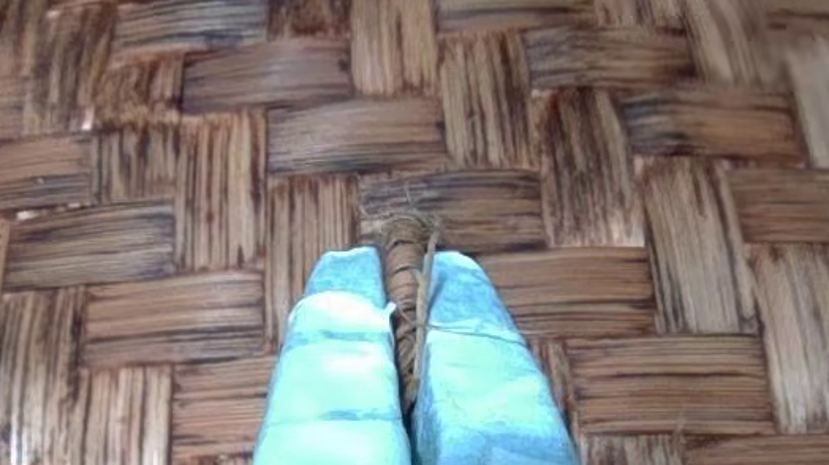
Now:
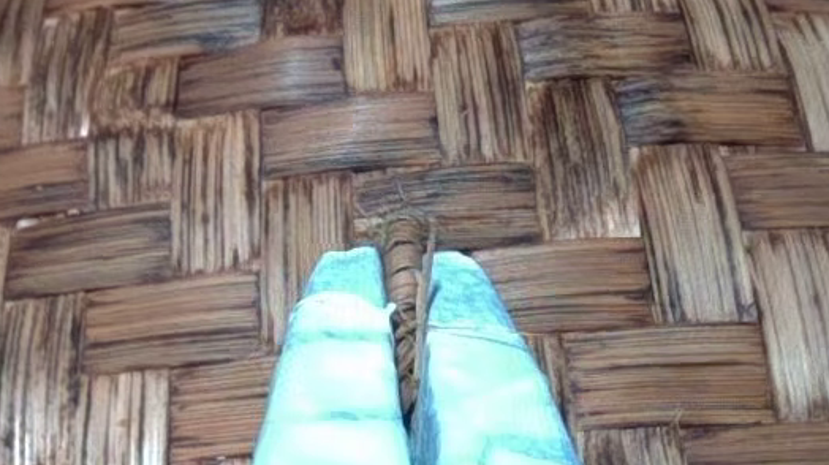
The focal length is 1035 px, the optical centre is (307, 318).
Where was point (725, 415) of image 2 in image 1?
moved
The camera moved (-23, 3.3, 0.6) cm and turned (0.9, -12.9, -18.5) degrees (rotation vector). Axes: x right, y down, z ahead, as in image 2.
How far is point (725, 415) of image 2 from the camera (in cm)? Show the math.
Match in image 1: it moved, so can't triangulate
Depth: about 14.0 cm
